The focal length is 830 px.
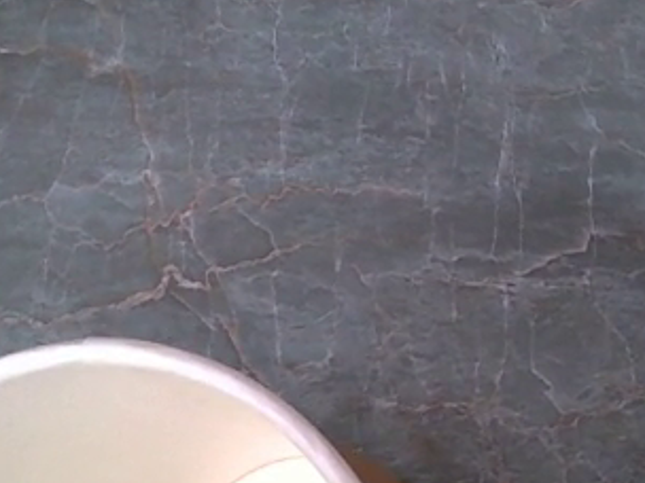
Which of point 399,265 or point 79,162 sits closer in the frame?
point 399,265

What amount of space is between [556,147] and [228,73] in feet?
0.30

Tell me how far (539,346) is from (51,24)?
169 mm

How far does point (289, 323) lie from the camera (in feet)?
0.67

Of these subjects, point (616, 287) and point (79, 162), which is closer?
point (616, 287)

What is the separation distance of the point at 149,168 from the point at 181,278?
0.03 meters

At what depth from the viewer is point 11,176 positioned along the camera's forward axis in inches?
9.70

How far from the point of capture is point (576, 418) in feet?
0.57

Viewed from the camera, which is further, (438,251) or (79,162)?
(79,162)

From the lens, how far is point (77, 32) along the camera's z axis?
0.25m

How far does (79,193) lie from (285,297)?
69 mm

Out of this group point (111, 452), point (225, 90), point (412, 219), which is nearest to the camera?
point (111, 452)

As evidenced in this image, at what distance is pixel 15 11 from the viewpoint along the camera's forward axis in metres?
0.26

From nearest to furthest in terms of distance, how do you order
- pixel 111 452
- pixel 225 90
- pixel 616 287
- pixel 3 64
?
pixel 111 452 < pixel 616 287 < pixel 225 90 < pixel 3 64

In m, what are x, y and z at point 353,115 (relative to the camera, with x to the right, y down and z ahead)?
(0.008, -0.031, 0.215)

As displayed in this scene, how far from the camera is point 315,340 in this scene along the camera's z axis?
0.20m

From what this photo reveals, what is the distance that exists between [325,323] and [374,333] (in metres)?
0.01

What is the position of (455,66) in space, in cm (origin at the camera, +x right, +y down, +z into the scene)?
(3.3, -4.3, 20.9)

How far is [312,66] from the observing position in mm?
223

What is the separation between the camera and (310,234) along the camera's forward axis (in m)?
0.21

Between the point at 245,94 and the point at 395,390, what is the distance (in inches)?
3.53

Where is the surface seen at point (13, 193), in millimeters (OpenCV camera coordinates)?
(-85, -12, 244)

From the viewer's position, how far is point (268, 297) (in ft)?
0.68
